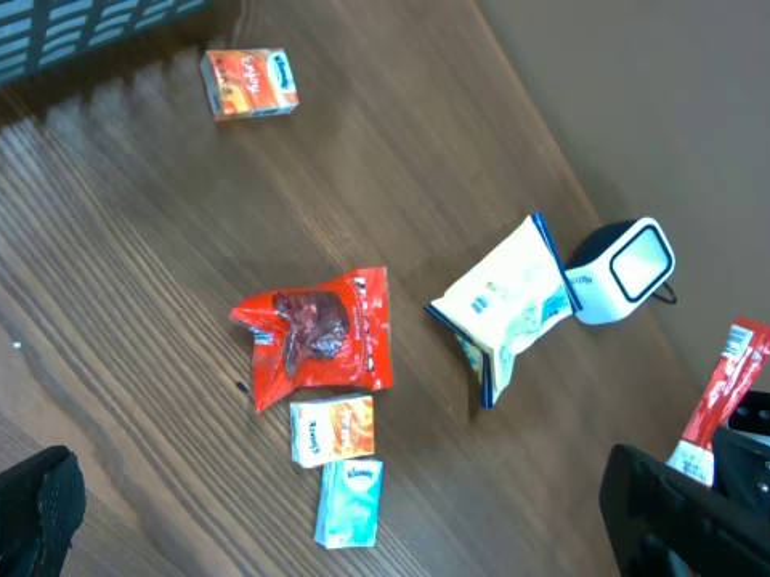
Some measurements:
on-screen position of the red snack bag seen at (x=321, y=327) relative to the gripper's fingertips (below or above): Above.
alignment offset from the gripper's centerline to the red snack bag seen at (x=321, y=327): 1 in to the left, 6 in down.
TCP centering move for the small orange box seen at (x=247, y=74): 3 in to the left, 2 in up.
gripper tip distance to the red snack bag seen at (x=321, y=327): 13 in.
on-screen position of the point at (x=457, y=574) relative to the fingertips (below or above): Below.
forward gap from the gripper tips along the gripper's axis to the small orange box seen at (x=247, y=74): 16 in.
